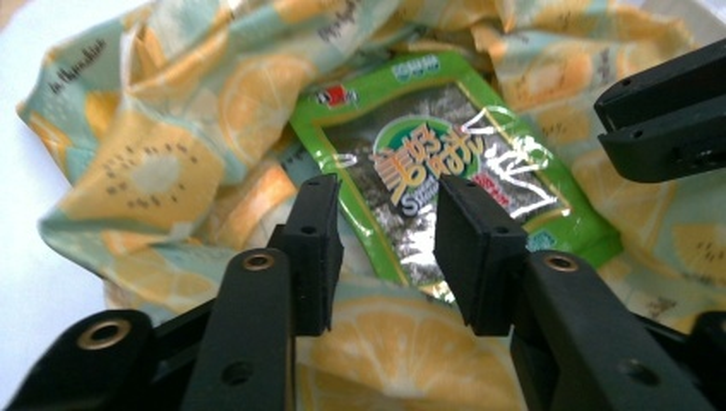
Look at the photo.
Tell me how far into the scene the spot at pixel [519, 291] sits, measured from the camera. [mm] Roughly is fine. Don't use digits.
Seventy-nine millimetres.
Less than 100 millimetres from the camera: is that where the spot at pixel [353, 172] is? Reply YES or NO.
NO.
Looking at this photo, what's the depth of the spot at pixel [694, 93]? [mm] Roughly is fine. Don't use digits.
One hundred twenty-one millimetres.
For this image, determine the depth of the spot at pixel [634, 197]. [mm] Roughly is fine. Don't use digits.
One hundred forty-nine millimetres.
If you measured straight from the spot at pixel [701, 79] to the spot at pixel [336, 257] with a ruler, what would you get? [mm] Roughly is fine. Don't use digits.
One hundred twenty-nine millimetres.
